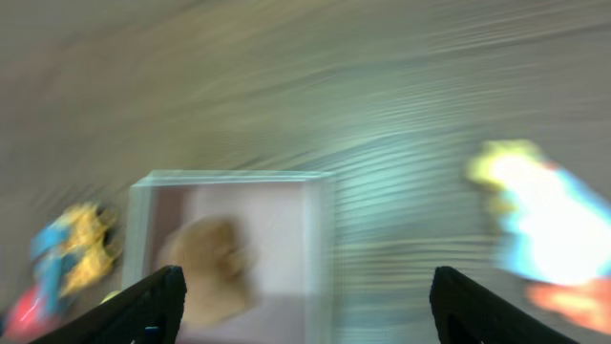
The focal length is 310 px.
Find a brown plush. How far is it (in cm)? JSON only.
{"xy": [202, 248], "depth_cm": 32.2}
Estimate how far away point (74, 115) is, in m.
0.467
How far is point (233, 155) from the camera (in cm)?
40.1
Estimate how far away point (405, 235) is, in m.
0.342
